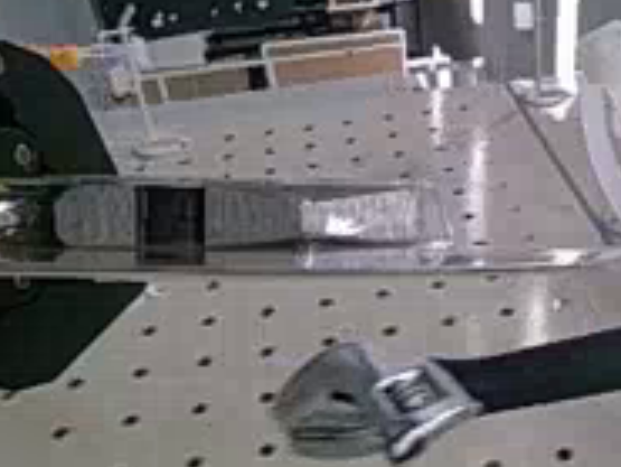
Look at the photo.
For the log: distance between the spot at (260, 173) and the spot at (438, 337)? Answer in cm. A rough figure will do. Around 20 centimeters.
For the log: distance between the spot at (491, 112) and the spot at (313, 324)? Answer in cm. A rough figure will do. Around 25 centimeters.
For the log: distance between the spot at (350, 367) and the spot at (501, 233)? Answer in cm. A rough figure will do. Around 22 centimeters.
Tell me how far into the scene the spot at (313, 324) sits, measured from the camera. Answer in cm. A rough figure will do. Its depth is about 36 centimeters.
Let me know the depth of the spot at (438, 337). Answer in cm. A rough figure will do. Around 34 centimeters.
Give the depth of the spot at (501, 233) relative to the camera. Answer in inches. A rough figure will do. Looks like 16 inches.
